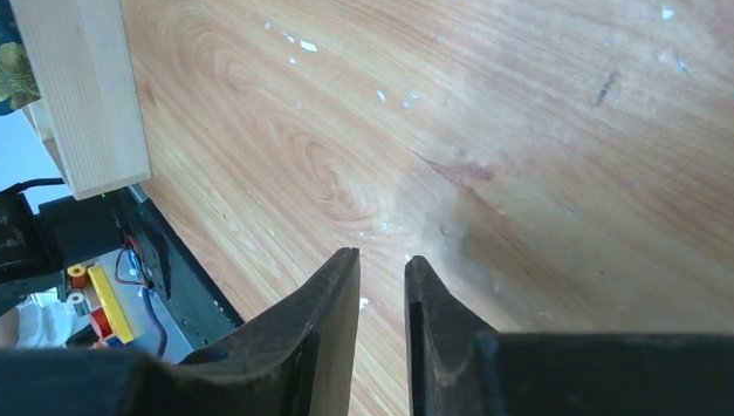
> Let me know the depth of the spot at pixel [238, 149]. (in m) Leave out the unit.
0.248
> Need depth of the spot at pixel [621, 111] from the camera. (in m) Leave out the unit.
0.095
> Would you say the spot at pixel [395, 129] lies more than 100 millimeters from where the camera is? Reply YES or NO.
YES
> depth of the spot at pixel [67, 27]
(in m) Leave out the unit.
0.306
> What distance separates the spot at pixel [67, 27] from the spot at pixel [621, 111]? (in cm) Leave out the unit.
32.2
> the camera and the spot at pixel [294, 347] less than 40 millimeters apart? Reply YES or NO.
NO
